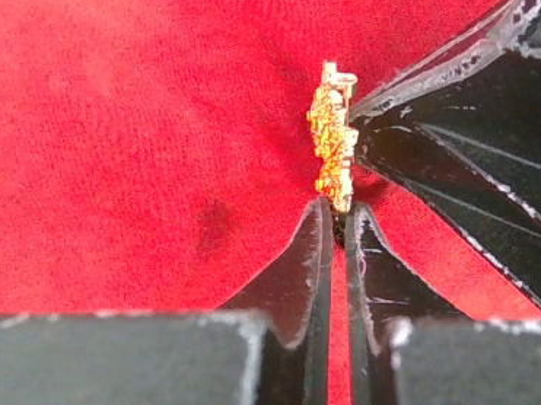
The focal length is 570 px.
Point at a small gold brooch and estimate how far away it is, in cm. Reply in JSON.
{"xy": [334, 139], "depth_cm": 14.4}
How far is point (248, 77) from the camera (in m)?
0.17
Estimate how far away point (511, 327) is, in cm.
3.5
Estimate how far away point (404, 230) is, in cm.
16.6
